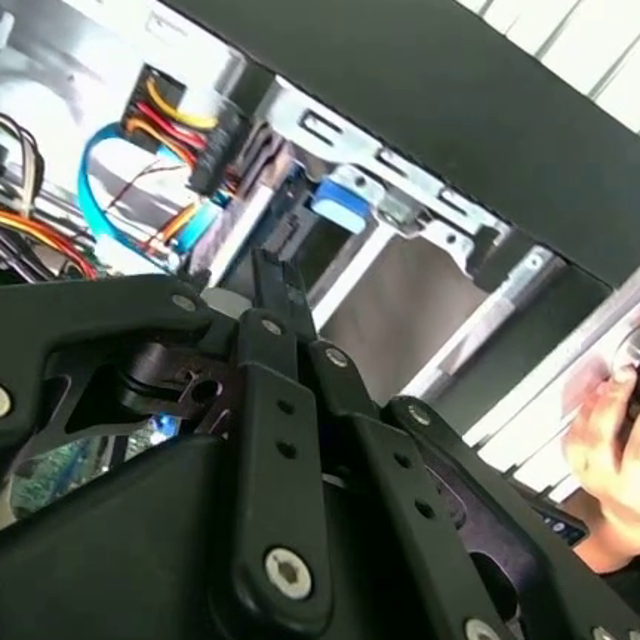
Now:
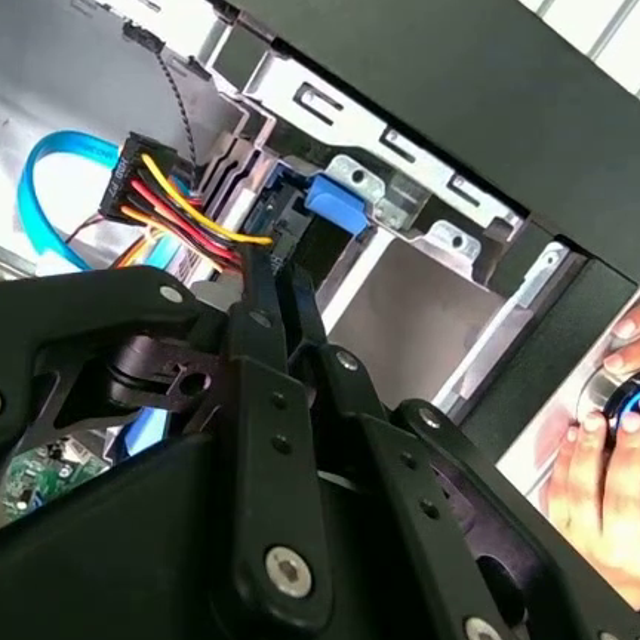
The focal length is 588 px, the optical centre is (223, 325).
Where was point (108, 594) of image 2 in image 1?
on the gripper
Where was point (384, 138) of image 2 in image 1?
[379, 156]
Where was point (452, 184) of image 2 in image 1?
[442, 196]
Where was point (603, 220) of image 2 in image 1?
[583, 231]
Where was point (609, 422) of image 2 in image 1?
out of view
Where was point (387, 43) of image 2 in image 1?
[381, 79]
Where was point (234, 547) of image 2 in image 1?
on the gripper
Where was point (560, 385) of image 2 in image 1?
[535, 370]
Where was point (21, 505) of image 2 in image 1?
hidden
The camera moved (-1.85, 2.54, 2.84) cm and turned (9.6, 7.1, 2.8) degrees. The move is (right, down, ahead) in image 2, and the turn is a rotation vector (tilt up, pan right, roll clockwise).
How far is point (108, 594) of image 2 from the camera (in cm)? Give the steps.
Same point in image 1: it moves with the camera, so can't triangulate
Depth ≈ 6.1 cm
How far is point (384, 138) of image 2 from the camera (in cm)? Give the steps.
Same point in image 1: (379, 156)
Lens distortion: small
Corrected for the turn = (379, 156) rotated by (-9.6, -7.1, -2.8) degrees = (294, 256)
Shift in y = 256 - 138 = 118 px
Pixels from centre = 256 - 325 = -69 px
Depth = (focal length · move down - pixels from centre · move ahead) / shift = (588 · 2.54 - (-69) · 2.84) / 118 = (1493.52 - (-195.96)) / 118 = 1689.48 / 118 = 14.3 cm
